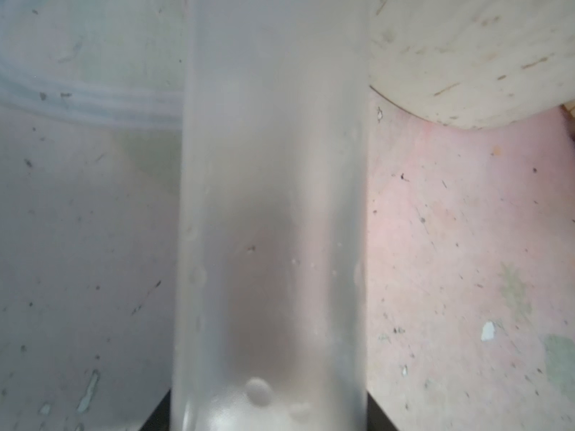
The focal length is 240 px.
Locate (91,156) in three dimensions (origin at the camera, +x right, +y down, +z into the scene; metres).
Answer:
(-0.091, -0.025, 0.106)

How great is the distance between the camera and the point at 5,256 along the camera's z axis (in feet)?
0.30

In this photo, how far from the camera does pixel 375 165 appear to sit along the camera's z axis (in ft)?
0.48

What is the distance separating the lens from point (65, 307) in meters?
0.09

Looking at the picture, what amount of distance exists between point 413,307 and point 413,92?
11.1 centimetres

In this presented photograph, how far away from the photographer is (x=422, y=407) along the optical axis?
13.3 centimetres

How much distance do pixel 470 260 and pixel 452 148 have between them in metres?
0.07

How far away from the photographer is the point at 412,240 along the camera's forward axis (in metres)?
0.15

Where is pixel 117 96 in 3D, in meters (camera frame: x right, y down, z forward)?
(-0.082, -0.053, 0.113)

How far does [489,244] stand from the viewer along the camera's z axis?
0.530 feet

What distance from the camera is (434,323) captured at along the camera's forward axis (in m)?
0.14

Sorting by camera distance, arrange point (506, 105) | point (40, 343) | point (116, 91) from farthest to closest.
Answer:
point (506, 105) → point (116, 91) → point (40, 343)

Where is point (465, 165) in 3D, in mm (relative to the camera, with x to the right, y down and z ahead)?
(109, -28, 165)

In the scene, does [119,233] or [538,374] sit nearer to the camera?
[119,233]

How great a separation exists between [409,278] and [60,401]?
0.581 ft

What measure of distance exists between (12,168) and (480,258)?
0.25 meters

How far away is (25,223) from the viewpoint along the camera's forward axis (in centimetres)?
9.4

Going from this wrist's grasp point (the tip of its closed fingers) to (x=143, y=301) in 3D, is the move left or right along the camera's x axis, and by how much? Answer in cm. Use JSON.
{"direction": "left", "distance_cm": 5.6}

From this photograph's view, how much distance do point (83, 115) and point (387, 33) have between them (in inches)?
5.70

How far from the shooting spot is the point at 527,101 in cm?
13.5

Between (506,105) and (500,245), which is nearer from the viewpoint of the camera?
(506,105)

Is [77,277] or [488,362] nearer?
[77,277]

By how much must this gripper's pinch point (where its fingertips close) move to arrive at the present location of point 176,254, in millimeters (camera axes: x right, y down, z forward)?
(-43, -41, 20)

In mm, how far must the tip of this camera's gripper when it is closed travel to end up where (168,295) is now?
54

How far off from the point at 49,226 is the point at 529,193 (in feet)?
0.90

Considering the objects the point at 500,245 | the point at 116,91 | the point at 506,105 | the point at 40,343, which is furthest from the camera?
the point at 500,245

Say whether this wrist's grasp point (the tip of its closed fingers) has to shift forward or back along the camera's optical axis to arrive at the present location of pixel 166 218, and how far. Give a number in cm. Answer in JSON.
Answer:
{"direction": "forward", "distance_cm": 2.2}
